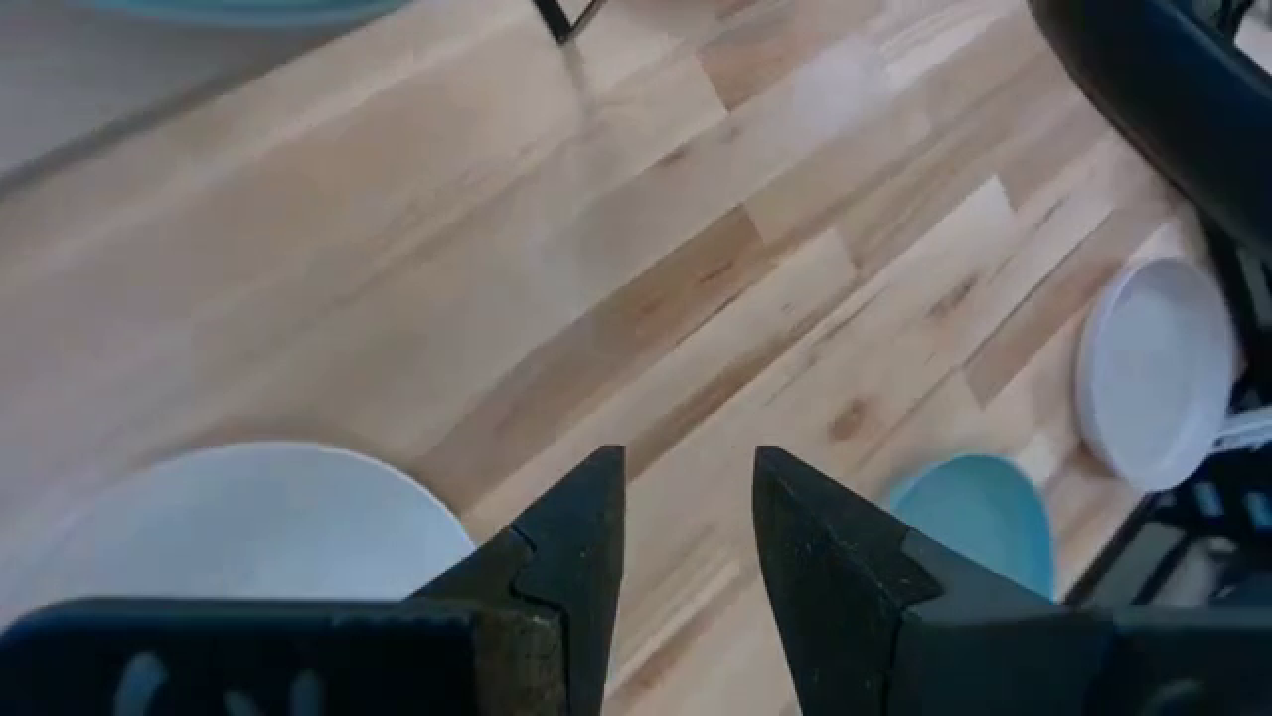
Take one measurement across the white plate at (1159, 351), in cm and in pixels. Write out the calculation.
Actual size: about 18.7 cm
Opposite edges: (1154, 261), (1154, 490)
Size in the image = 490 - 261 = 229 px
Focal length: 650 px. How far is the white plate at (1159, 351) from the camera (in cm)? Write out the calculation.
Distance = focal length * actual size / size in the image = 650 * 18.7 / 229 = 53.1 cm
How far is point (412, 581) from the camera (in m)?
0.296
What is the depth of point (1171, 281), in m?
0.531
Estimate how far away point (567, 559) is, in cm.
6.6
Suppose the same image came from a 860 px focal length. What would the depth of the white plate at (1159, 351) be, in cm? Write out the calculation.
Distance = focal length * actual size / size in the image = 860 * 18.7 / 229 = 70.2 cm
